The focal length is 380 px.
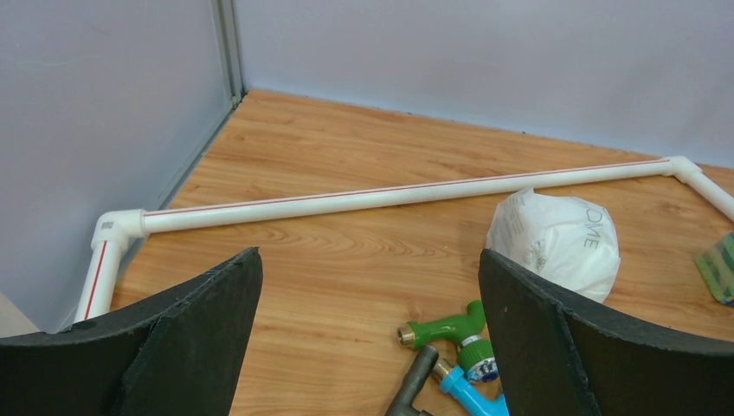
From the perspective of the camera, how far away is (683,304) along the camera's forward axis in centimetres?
46.3

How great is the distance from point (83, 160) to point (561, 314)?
1.538 feet

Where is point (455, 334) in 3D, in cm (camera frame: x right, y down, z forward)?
(8.2, 12.3, 37.3)

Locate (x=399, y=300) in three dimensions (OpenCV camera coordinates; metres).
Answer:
(0.029, 0.099, 0.419)

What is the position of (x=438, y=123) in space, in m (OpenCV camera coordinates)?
(0.119, -0.163, 0.689)

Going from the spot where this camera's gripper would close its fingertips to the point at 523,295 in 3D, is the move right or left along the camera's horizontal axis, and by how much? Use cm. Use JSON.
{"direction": "right", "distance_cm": 4.4}

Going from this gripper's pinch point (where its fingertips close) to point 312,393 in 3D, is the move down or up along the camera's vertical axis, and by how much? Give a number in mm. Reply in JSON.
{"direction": "down", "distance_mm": 148}

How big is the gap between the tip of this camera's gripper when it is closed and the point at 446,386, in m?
0.25

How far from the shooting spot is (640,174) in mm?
629

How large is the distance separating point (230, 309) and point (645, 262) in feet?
1.88

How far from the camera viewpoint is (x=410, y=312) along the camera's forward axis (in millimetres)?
410

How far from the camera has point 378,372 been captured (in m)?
0.36

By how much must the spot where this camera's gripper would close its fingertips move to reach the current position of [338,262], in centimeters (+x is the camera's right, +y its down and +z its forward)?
(-4.0, 4.2, 29.7)

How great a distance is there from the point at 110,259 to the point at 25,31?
0.21 m

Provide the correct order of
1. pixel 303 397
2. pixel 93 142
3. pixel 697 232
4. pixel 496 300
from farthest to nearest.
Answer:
pixel 697 232 → pixel 93 142 → pixel 303 397 → pixel 496 300

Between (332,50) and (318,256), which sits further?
(332,50)

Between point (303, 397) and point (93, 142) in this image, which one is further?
point (93, 142)

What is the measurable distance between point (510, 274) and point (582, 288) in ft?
1.01

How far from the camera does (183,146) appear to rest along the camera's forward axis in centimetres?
57.9

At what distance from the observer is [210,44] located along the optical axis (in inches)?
24.24

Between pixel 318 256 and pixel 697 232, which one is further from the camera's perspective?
pixel 697 232

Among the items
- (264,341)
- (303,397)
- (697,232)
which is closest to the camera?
(303,397)

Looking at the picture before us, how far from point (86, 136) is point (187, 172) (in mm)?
182

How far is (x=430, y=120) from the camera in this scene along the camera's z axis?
69.5 centimetres

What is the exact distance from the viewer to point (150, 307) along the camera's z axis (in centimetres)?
8.6

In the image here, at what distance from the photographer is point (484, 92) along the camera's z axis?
68.2cm

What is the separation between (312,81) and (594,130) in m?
0.55
